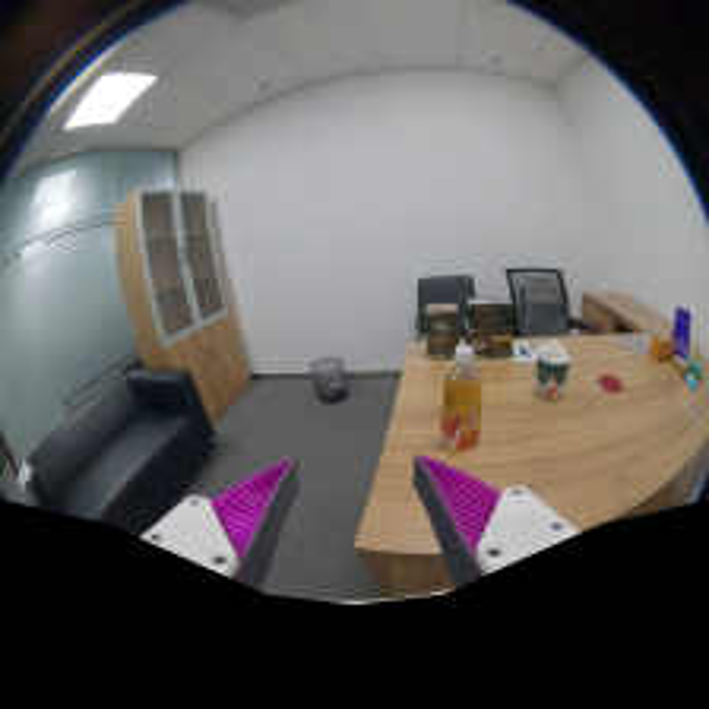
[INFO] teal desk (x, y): teal desk not found
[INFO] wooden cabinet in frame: true
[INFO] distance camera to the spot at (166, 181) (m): 1.59
